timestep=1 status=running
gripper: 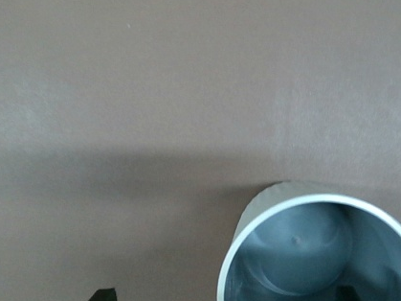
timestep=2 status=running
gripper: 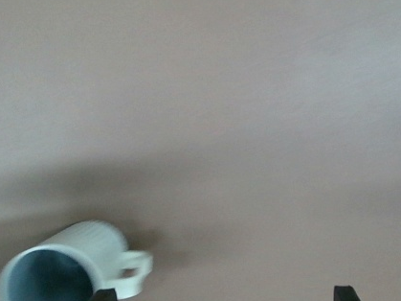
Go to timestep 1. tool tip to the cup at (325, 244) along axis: 6.5 centimeters
